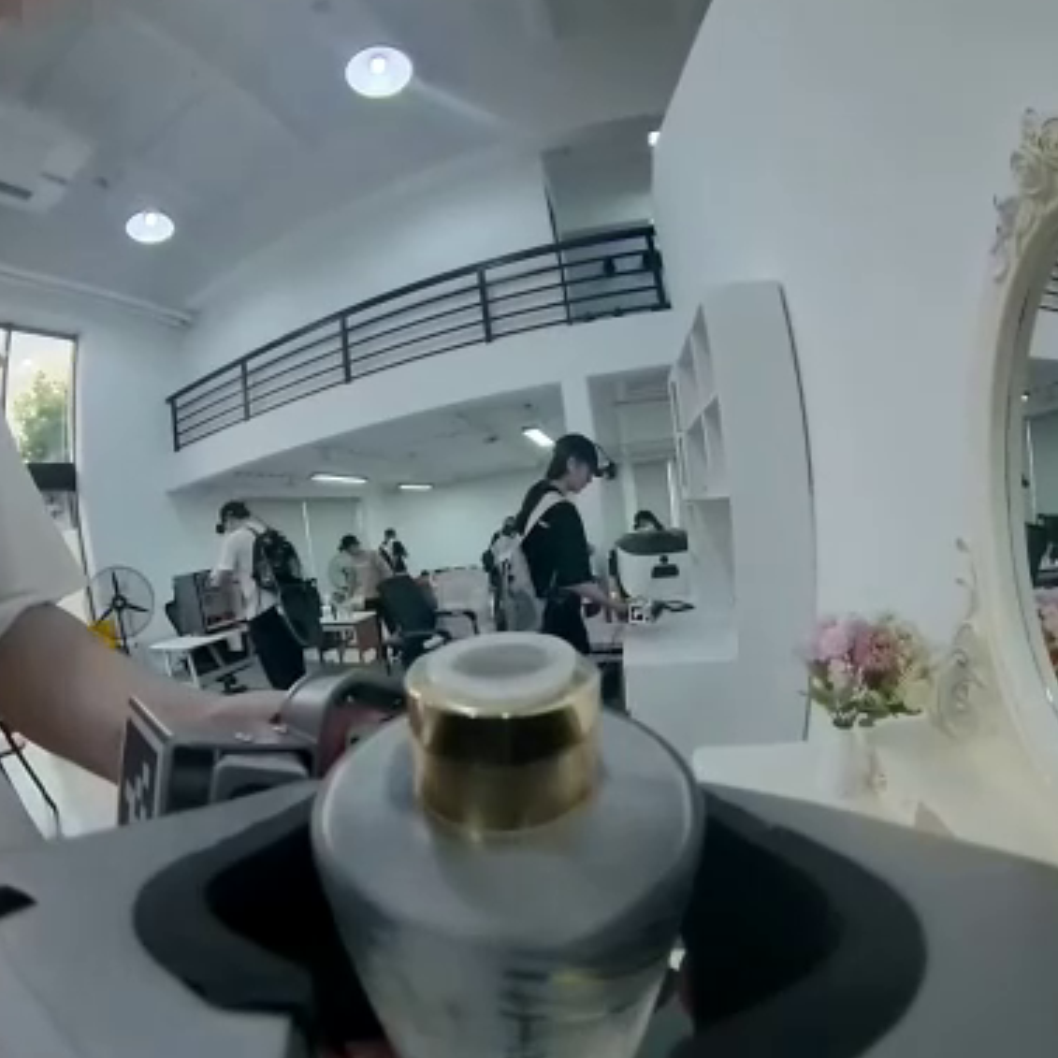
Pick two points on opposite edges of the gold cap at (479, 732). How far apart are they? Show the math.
Actual size ≈ 3.4 cm
Edges: (413, 732), (596, 732)
Apparent size = 596 - 413 = 183 px
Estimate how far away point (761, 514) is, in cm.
109.9
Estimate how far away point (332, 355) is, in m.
3.760
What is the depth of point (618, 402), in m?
3.779
